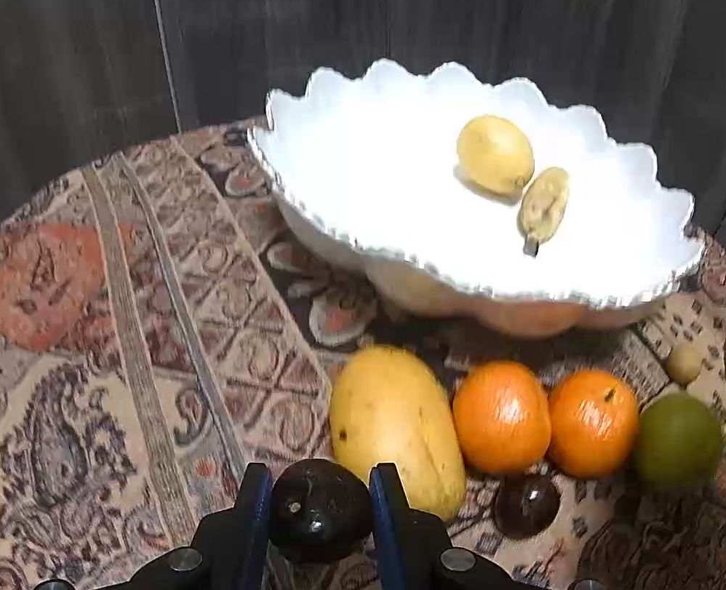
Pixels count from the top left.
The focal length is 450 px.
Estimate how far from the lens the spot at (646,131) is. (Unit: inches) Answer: around 15.9 in
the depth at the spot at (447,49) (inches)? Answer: around 21.3 in
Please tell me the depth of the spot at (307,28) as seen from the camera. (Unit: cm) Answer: around 44.5 cm
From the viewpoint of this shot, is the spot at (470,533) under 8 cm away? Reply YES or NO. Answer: NO
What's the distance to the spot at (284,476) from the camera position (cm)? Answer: around 11.1 cm
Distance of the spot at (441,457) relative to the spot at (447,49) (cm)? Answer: around 56.3 cm
